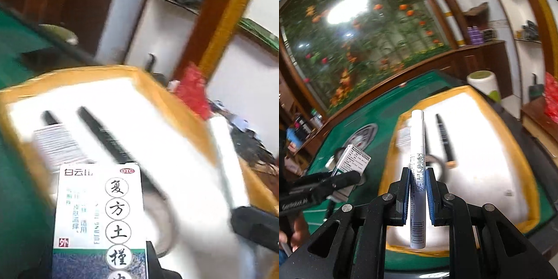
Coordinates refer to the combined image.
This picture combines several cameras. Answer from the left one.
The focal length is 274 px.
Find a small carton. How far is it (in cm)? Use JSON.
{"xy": [99, 255], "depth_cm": 9.3}
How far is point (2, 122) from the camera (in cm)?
24.5
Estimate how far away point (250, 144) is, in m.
1.060
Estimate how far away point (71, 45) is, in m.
0.451
